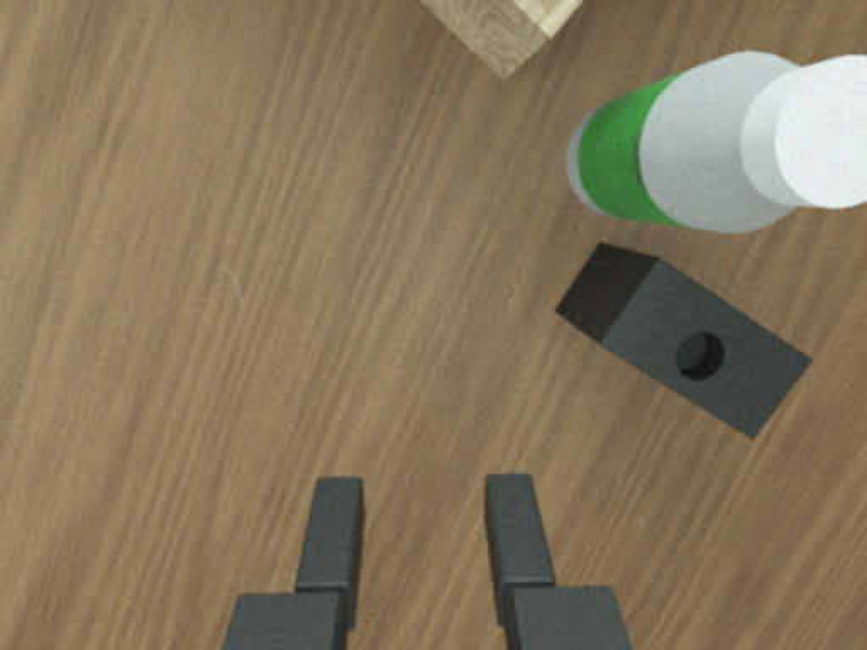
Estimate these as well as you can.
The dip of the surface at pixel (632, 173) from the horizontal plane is 90°.
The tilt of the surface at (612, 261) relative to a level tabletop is 90°.
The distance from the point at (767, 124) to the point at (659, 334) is 9 centimetres.
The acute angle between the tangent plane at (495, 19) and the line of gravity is 0°.
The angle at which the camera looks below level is 77°.
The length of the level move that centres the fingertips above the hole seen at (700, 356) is 10 centimetres.
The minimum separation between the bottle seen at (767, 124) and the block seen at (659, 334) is 1 centimetre.
